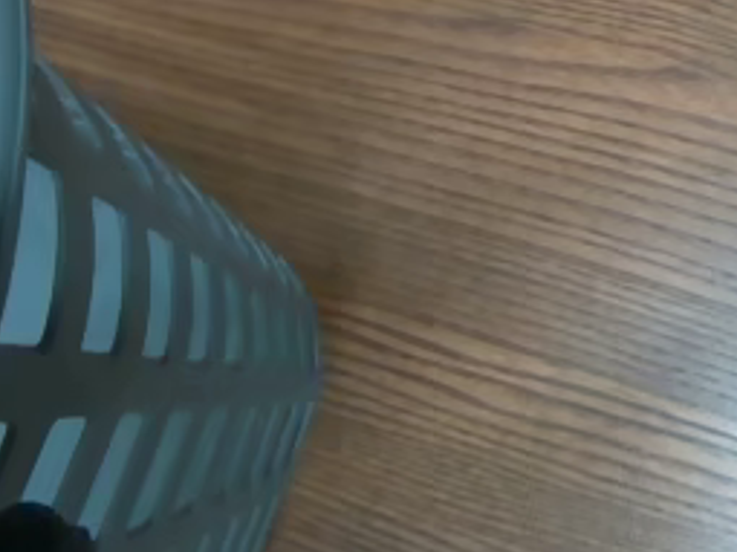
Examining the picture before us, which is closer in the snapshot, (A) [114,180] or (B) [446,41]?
(A) [114,180]

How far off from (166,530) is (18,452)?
0.08 meters

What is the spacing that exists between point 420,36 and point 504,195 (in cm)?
7.4

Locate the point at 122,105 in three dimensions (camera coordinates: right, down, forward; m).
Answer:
(-0.098, -0.070, 0.404)

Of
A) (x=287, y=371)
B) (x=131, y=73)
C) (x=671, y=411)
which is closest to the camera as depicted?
(x=287, y=371)

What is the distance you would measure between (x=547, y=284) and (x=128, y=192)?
21.6 cm

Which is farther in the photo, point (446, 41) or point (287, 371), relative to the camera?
point (446, 41)

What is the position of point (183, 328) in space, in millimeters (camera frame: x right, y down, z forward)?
(-35, 10, 190)

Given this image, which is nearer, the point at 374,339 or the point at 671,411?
the point at 671,411

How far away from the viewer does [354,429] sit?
0.36m

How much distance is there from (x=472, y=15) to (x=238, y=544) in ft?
0.70

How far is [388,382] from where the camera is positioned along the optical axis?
0.36 meters

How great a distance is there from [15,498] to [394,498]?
22.7 centimetres

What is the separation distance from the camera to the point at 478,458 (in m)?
0.35

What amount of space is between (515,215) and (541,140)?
0.102 ft

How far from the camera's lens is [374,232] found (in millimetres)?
369

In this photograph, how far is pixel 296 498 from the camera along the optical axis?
14.33 inches

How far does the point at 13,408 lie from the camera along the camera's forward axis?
13.1 centimetres

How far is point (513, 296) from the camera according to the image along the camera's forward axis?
351 millimetres

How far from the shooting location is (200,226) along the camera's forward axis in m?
0.20

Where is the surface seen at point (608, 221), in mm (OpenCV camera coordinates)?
(91, -21, 345)

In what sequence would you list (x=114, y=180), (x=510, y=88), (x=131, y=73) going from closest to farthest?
(x=114, y=180) → (x=510, y=88) → (x=131, y=73)

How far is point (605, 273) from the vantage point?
343mm
